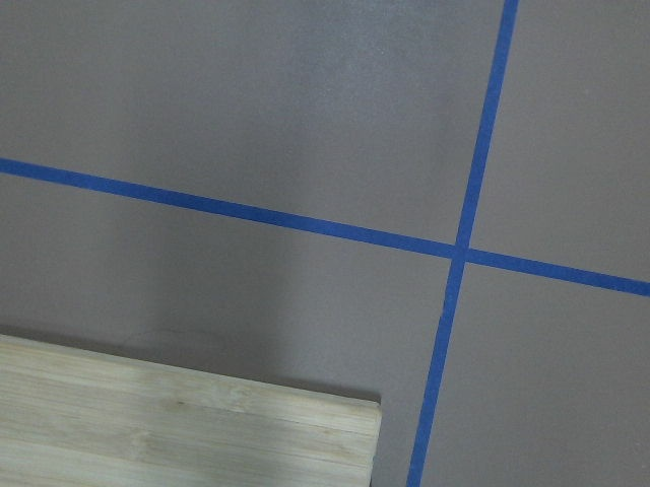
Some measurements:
Measured from the camera, the point at (191, 371) is 13 inches away.
The point at (395, 282) lies at a distance from the point at (7, 65) of about 12 inches.
The distance from the camera to the point at (99, 299) comes out to 13 inches.
